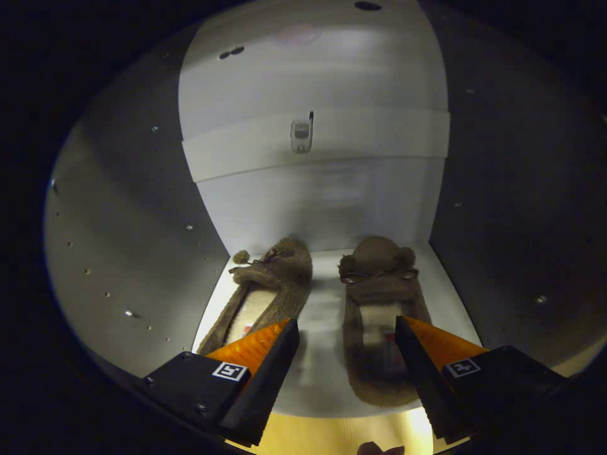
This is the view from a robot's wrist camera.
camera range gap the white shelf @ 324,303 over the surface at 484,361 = 18.4 cm
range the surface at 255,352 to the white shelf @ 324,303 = 14.2 cm
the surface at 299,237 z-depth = 31.2 cm
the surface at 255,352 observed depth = 10.1 cm
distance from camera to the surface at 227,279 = 30.6 cm
